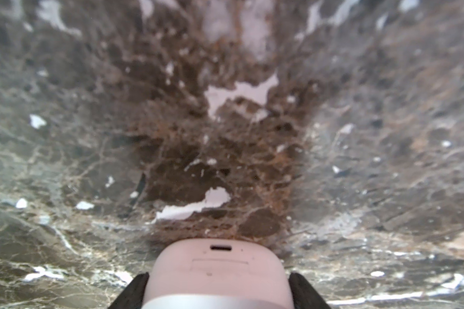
Prompt: How far apart are the fingertips and the white pebble-shaped charging case located at 218,296?
Response: about 2.7cm

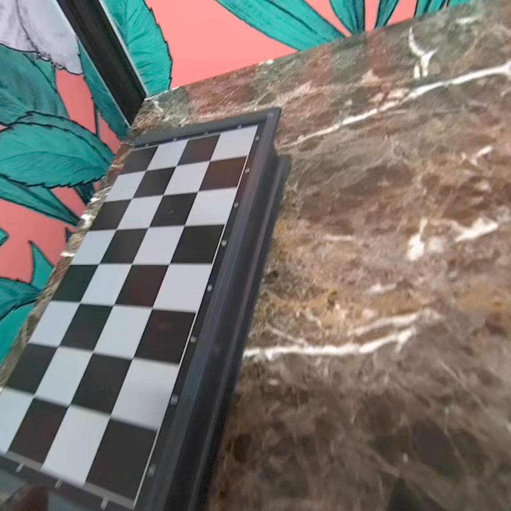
Prompt: How far apart are the fingertips and the chessboard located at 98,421?
Response: about 8.8cm

